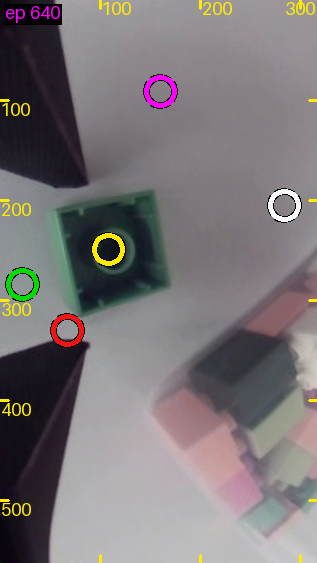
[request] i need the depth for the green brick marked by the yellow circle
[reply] Looks like 10.9 cm.
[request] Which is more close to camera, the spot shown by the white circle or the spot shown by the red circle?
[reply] The spot shown by the red circle is the nearer one.
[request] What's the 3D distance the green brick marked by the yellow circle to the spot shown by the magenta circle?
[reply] approx 6.8 cm
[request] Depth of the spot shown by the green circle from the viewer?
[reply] Looks like 11.2 cm.
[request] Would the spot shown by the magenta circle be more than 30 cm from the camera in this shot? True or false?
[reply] False
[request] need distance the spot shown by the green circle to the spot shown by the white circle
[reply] 12.7 cm
